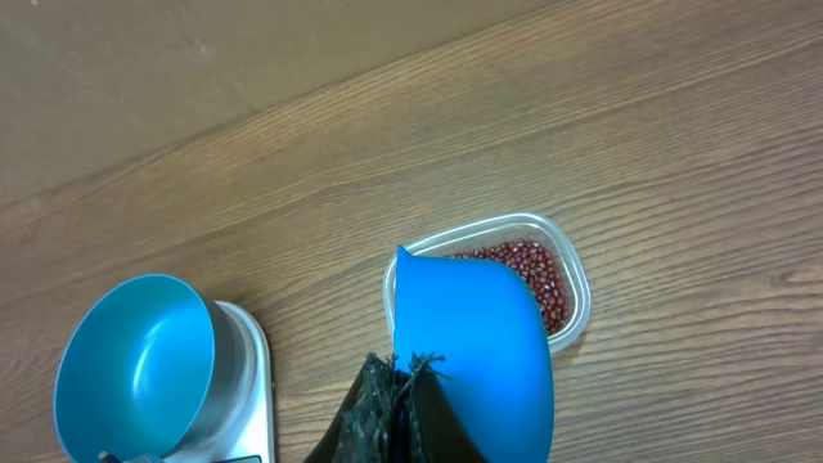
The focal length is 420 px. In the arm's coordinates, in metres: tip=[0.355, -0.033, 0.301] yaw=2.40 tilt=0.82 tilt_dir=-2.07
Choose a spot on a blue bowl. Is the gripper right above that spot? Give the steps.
Blue bowl: at (135, 372)
Spot straight below the gripper: (492, 387)
Offset right in the image ≈ -0.358 m
Offset up in the image ≈ 0.010 m
Image right, in the arm's axes = (cos(yaw), sin(yaw)) = (cos(2.40), sin(2.40)) = (-0.737, 0.675)
Image up, in the arm's axes = (-sin(yaw), cos(yaw)) = (-0.675, -0.737)
Move = offset right * image right + offset up * image up = -0.358 * (-0.737, 0.675) + 0.010 * (-0.675, -0.737) = (0.257, -0.249) m
New position = tip + move = (0.355, -0.033) + (0.257, -0.249) = (0.612, -0.282) m
Length of the move = sqrt(0.257^2 + (-0.249)^2) = 0.358 m
Lined up (within 0.02 m)? 0.358 >= 0.02, so no
